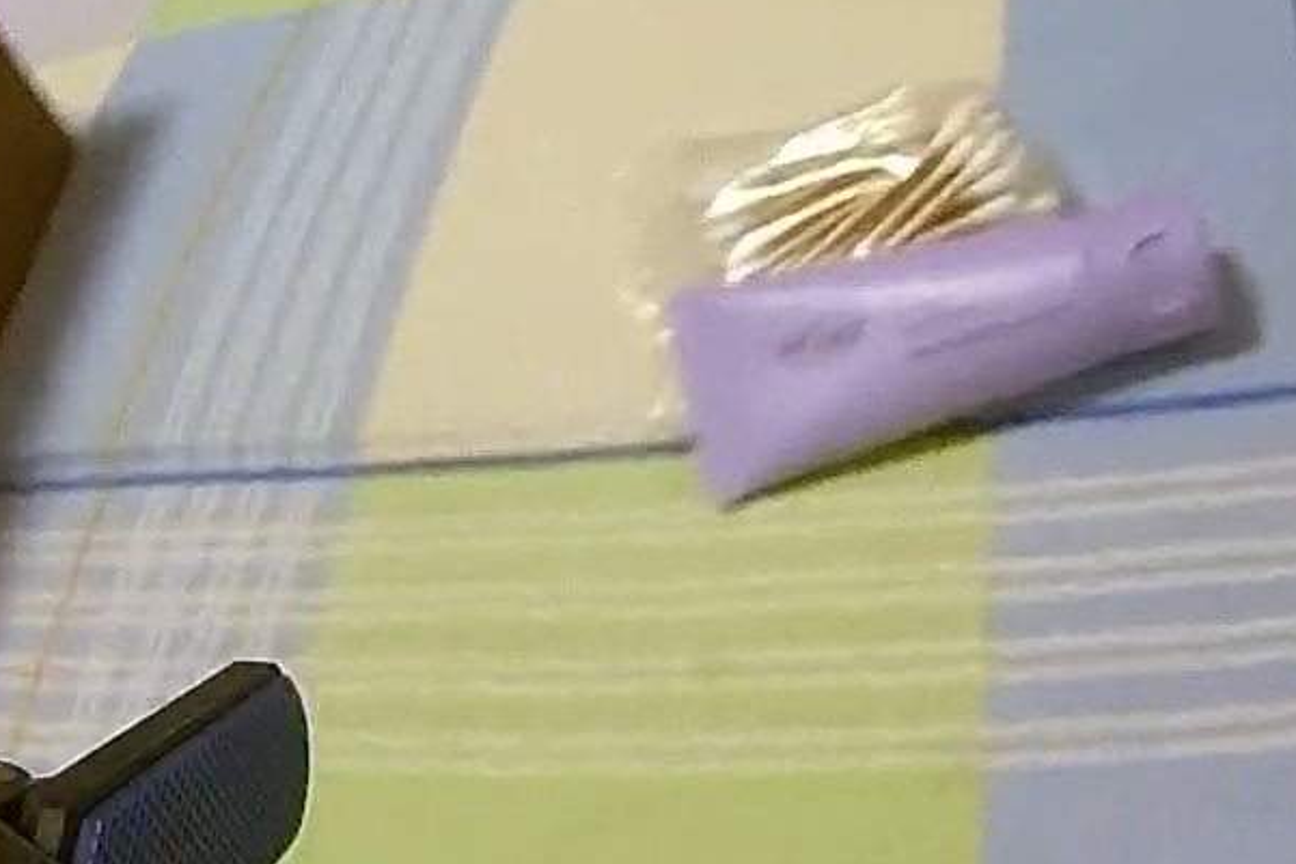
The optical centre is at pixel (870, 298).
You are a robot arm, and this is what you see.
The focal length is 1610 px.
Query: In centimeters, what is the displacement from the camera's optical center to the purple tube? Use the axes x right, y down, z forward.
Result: (-0.3, 1.6, 32.4)
